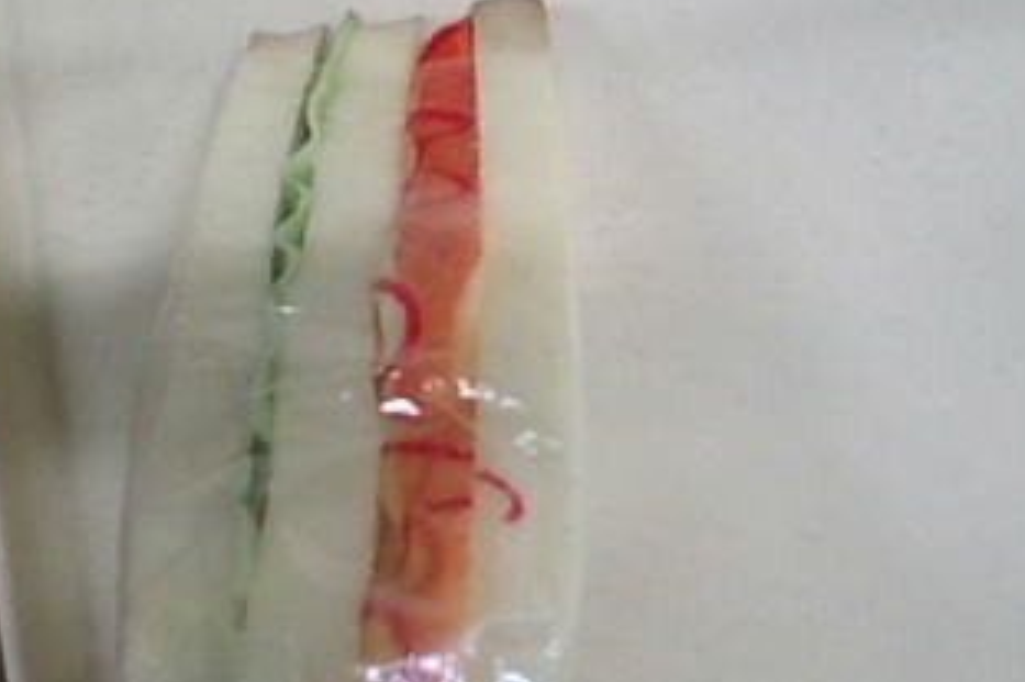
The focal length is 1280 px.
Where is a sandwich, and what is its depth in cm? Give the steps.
Position in the image: (351, 555)
Edges: (119, 581), (577, 591)
Size in the image = √((577 − 119)² + (591 − 581)²) = 458 px
Physical size ≈ 4.7 cm
Depth = focal length × physical size ÷ size in the image = 1280 × 4.7 ÷ 458 = 13.1 cm
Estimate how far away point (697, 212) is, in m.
0.207
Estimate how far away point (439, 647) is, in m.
0.121
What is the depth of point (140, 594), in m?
0.130
